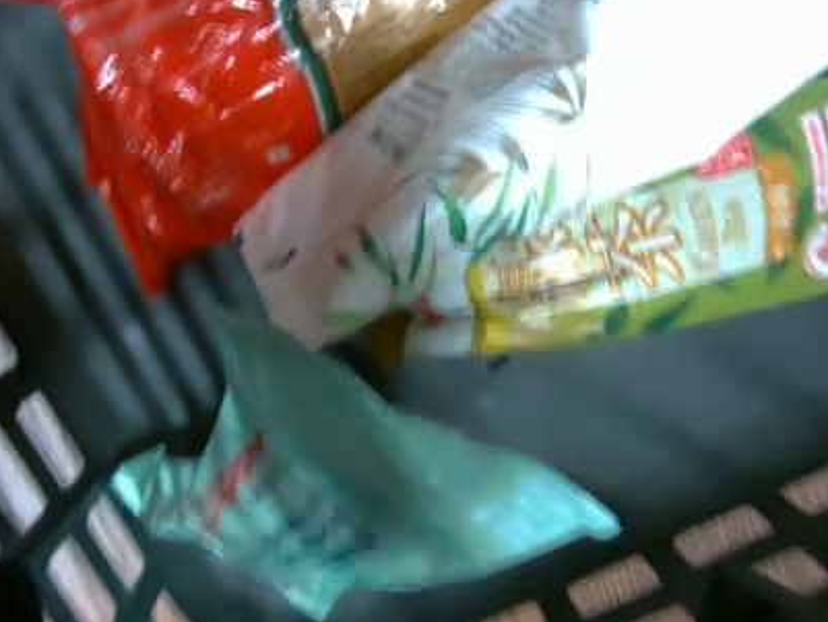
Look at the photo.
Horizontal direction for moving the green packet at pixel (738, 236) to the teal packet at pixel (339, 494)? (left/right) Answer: Left.
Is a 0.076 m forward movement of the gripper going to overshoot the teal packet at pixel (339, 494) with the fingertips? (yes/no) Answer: Yes.
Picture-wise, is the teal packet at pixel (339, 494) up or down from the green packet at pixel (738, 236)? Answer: Down.
